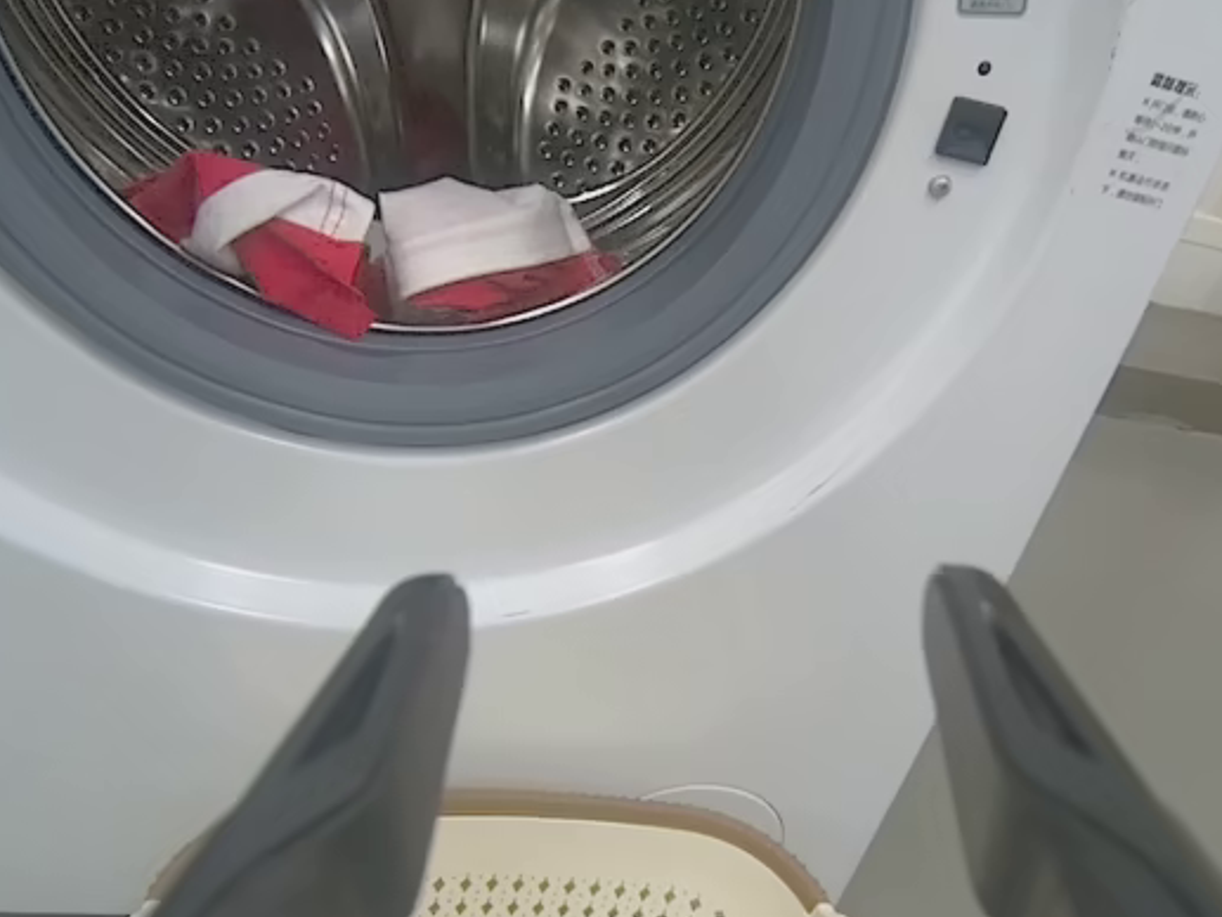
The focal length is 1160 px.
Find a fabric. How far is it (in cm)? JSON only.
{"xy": [265, 225], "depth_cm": 46.7}
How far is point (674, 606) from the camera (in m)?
0.504
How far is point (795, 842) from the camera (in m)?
0.617
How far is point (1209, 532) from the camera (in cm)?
121.0
